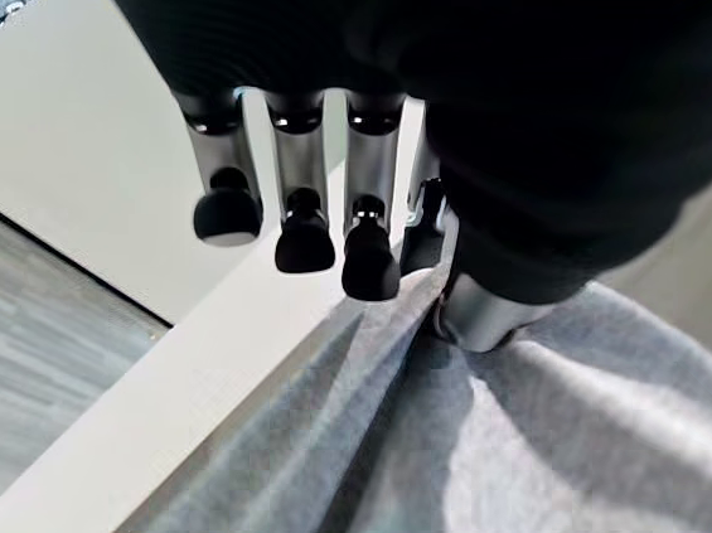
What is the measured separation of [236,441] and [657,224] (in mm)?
90

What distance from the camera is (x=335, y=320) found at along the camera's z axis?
0.361ft

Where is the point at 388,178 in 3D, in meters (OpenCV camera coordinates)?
(0.010, -0.027, 0.122)

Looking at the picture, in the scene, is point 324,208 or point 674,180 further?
point 324,208

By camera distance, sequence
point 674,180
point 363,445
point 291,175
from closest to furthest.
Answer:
1. point 674,180
2. point 363,445
3. point 291,175

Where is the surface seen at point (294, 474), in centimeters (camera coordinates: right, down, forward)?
(-1.3, 4.2, 7.8)

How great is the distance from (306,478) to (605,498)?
0.061 metres

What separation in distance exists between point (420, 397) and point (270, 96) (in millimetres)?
79

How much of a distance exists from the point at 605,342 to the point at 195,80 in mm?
115

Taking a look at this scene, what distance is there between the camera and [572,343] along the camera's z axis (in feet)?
0.334

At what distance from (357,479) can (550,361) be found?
56mm

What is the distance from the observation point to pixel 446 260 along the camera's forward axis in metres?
0.128

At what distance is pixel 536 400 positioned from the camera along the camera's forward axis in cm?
9.1

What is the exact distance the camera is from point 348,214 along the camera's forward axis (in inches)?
5.07

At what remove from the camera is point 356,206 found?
126 mm

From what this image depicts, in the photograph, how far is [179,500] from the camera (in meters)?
0.083

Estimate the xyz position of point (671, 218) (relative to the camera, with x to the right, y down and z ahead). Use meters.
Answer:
(0.052, -0.008, 0.066)

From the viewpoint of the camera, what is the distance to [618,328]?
0.105 metres

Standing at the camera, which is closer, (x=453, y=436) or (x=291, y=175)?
(x=453, y=436)

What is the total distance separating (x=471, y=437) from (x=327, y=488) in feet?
0.107

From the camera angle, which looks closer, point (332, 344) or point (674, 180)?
point (674, 180)

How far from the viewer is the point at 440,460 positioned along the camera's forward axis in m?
0.079

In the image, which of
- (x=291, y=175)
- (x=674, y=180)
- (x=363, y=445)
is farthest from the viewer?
(x=291, y=175)
